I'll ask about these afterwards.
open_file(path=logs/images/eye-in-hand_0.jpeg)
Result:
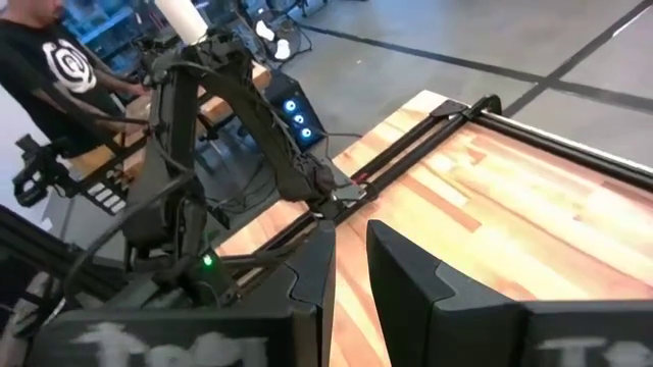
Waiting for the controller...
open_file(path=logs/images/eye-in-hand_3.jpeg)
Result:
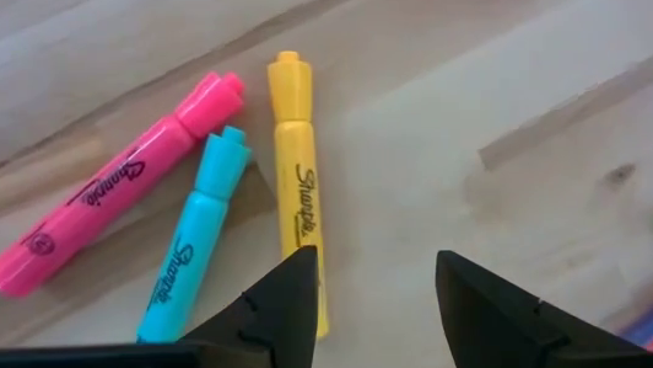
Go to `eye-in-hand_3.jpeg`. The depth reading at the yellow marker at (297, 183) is 0.5 feet.
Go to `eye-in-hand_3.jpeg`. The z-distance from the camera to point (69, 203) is 0.5 feet.
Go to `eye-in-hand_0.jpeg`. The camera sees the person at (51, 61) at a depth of 5.2 feet.
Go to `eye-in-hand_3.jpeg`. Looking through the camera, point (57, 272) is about 0.5 feet away.
